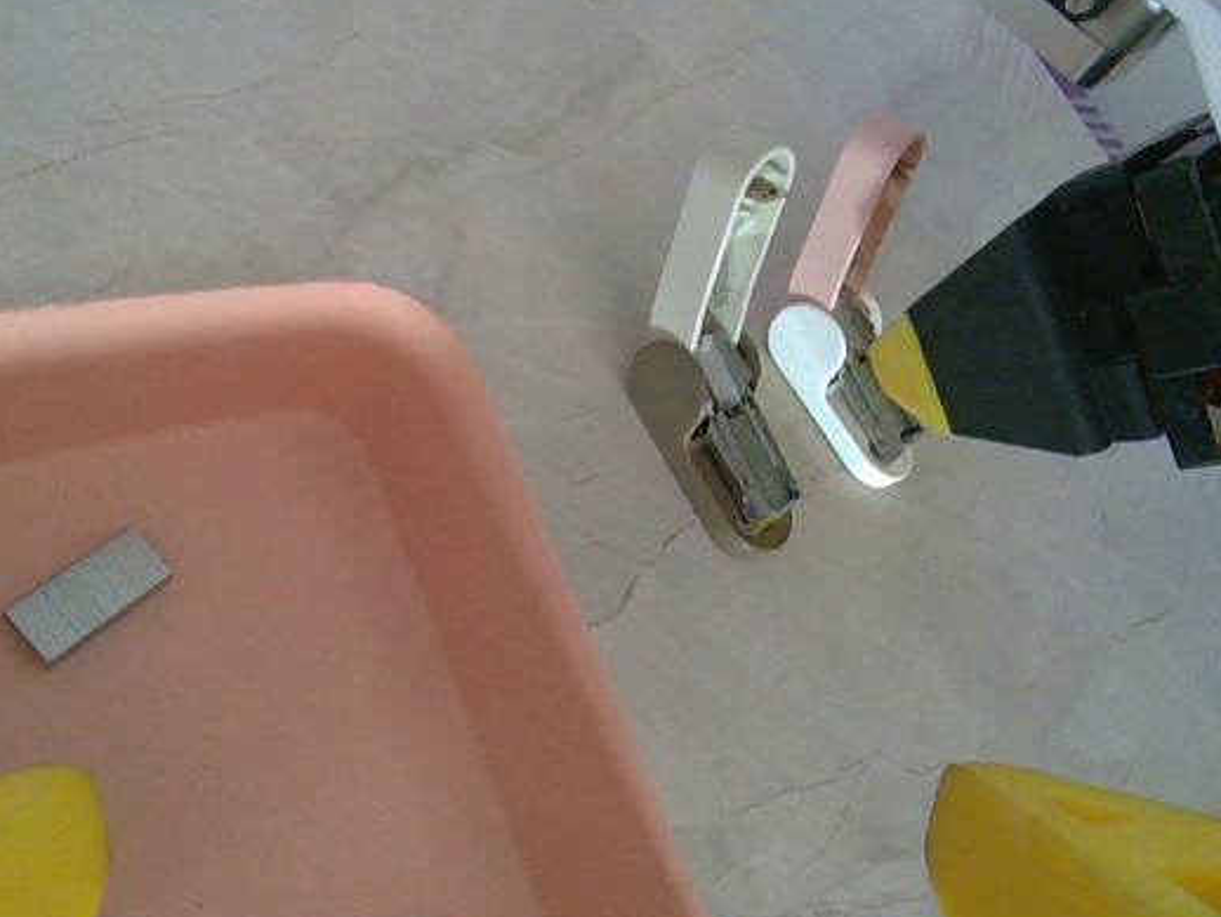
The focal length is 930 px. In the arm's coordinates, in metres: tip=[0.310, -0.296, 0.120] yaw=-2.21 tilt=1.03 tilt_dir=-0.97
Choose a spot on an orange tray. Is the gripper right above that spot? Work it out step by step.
Orange tray: at (477, 486)
Going straight down, the gripper lands at: (256, 880)
Gap right in the image ≈ 0.025 m
Gap up in the image ≈ 0.071 m
Image right, in the arm's axes = (cos(yaw), sin(yaw)) = (cos(-2.21), sin(-2.21)) = (-0.597, -0.803)
Image up, in the arm's axes = (-sin(yaw), cos(yaw)) = (0.803, -0.597)
Move = gap right · image right + gap up · image up = 0.025 · (-0.597, -0.803) + 0.071 · (0.803, -0.597) = (0.042, -0.062) m
New position = tip + move = (0.310, -0.296) + (0.042, -0.062) = (0.352, -0.358) m
Distance to move = √(0.042² + (-0.062)²) = 0.075 m
Lined up (within 0.02 m)? 0.075 ≥ 0.02, so no
